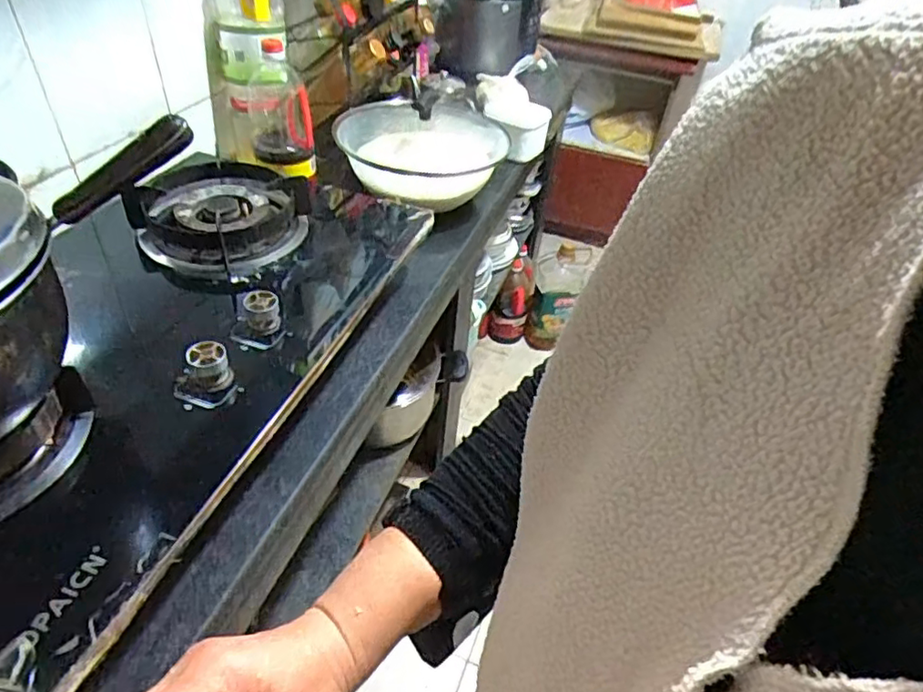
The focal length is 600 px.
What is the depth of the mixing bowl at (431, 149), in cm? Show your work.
Edges: (332, 138), (509, 139)
Real size ≈ 30.3 cm
Size in the image = sqrt((509 - 332)^2 + (139 - 138)^2) = 177 px
Distance from the camera = focal length * real size / size in the image = 600 * 30.3 / 177 = 102.7 cm
